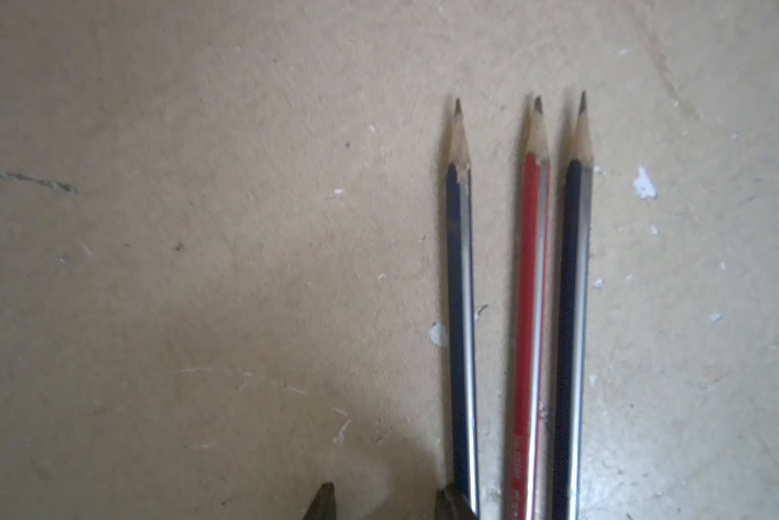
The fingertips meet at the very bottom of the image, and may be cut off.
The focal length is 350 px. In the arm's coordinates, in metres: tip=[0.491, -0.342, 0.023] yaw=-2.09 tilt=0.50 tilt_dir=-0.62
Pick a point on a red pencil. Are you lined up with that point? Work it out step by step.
Red pencil: at (536, 159)
Going straight down, the gripper lands at: (389, 499)
Offset right in the picture ≈ 0.042 m
Offset up in the picture ≈ 0.088 m
Picture right, in the arm's axes = (cos(yaw), sin(yaw)) = (cos(-2.09), sin(-2.09)) = (-0.496, -0.868)
Picture up, in the arm's axes = (-sin(yaw), cos(yaw)) = (0.868, -0.496)
Move = offset right × picture right + offset up × picture up = 0.042 × (-0.496, -0.868) + 0.088 × (0.868, -0.496) = (0.056, -0.080) m
Target = tip + move = (0.491, -0.342) + (0.056, -0.080) = (0.547, -0.422) m
Distance to move = √(0.056² + (-0.080)²) = 0.098 m
Lined up (within 0.02 m)? 0.098 ≥ 0.02, so no
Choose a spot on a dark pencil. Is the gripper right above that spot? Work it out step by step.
Dark pencil: at (571, 274)
Going straight down, the gripper lands at: (389, 499)
Offset right in the picture ≈ 0.051 m
Offset up in the picture ≈ 0.058 m
Picture right, in the arm's axes = (cos(yaw), sin(yaw)) = (cos(-2.09), sin(-2.09)) = (-0.496, -0.868)
Picture up, in the arm's axes = (-sin(yaw), cos(yaw)) = (0.868, -0.496)
Move = offset right × picture right + offset up × picture up = 0.051 × (-0.496, -0.868) + 0.058 × (0.868, -0.496) = (0.025, -0.073) m
Target = tip + move = (0.491, -0.342) + (0.025, -0.073) = (0.516, -0.415) m
Distance to move = √(0.025² + (-0.073)²) = 0.077 m
Lined up (within 0.02 m)? 0.077 ≥ 0.02, so no
